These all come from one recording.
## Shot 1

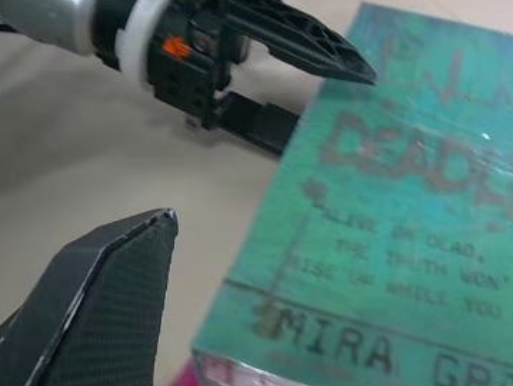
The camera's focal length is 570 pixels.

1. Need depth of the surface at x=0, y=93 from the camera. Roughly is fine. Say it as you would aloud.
thirty-five centimetres
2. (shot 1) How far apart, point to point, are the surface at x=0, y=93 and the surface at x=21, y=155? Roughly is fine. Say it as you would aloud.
six centimetres
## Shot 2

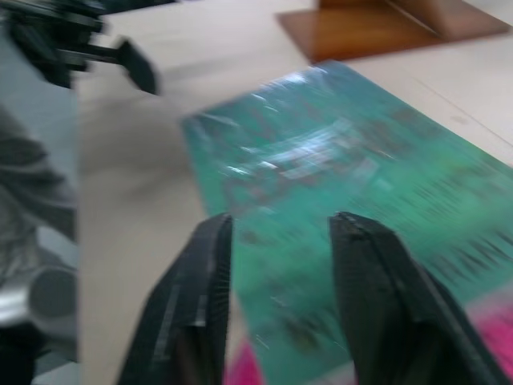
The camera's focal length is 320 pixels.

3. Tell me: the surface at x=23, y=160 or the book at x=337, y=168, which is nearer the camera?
the book at x=337, y=168
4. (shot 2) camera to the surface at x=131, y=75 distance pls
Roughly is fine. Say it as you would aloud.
twenty-eight centimetres
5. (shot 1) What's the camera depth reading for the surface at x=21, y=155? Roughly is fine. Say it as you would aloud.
thirty-one centimetres
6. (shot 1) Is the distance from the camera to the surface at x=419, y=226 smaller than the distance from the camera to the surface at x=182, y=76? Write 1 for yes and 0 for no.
1
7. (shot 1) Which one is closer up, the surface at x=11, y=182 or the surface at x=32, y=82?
the surface at x=11, y=182
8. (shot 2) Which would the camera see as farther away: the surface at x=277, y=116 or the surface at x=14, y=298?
the surface at x=14, y=298
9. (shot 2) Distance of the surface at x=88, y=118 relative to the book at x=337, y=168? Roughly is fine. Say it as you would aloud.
twenty-seven centimetres
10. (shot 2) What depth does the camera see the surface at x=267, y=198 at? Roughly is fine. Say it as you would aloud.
twenty-two centimetres
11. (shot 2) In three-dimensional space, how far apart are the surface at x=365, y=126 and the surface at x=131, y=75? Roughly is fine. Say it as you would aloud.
twenty-one centimetres
